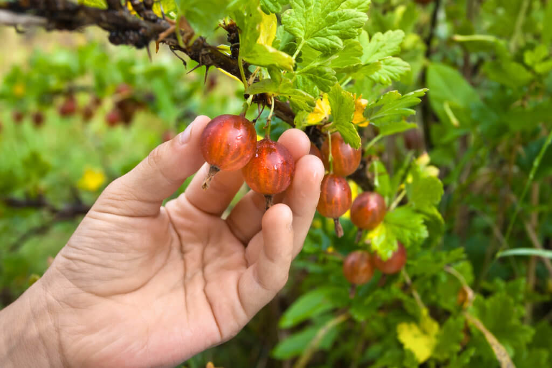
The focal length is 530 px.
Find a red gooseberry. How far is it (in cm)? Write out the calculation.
Location: (227, 144)
Edge pixels: (201, 187), (243, 117)
Apparent size = √((243 − 201)² + (187 − 117)²) = 82 px
Physical size ≈ 3.1 cm
Depth = focal length × physical size ÷ apparent size = 530 × 3.1 ÷ 82 = 20.0 cm
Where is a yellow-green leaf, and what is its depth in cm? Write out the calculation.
Location: (419, 337)
Edge pixels: (418, 361), (422, 309)
Apparent size = √((422 − 418)² + (361 − 309)²) = 52 px
Physical size ≈ 3.1 cm
Depth = focal length × physical size ÷ apparent size = 530 × 3.1 ÷ 52 = 31.6 cm
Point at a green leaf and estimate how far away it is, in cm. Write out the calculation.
Location: (283, 91)
Edge pixels: (251, 84), (314, 101)
Apparent size = √((314 − 251)² + (101 − 84)²) = 65 px
Physical size ≈ 2.4 cm
Depth = focal length × physical size ÷ apparent size = 530 × 2.4 ÷ 65 = 19.6 cm
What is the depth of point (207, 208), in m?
0.307
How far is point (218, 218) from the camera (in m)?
0.314
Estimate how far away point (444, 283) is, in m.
0.320
